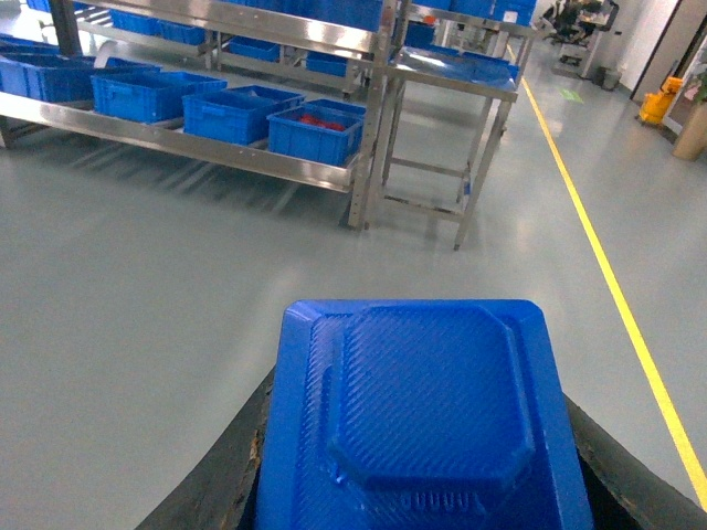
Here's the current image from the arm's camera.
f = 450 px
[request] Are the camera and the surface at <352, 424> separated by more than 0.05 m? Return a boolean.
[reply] True
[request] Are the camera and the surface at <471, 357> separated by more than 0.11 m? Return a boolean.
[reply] False
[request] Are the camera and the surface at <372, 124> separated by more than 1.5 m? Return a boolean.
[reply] True
